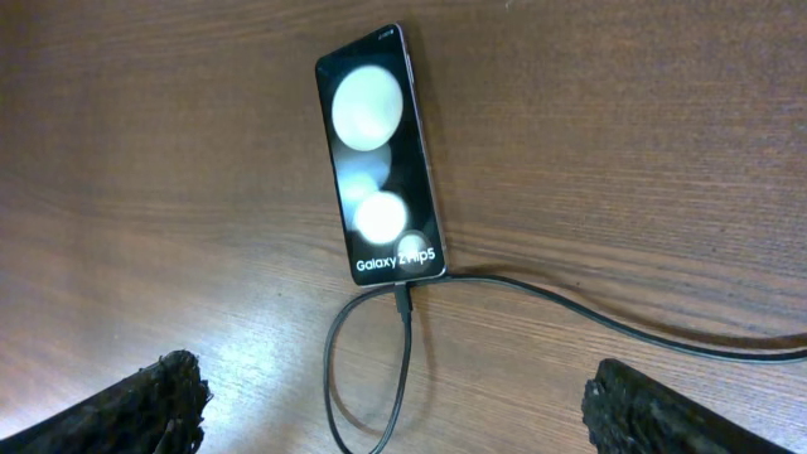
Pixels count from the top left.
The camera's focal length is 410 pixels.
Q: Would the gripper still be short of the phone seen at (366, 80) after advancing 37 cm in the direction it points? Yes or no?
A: no
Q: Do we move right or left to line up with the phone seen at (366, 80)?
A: left
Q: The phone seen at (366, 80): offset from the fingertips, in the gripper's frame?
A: 2.4 cm left; 4.6 cm up; 21.7 cm forward
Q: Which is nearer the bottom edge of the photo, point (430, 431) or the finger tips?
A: point (430, 431)
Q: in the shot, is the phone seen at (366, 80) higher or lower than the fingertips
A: higher
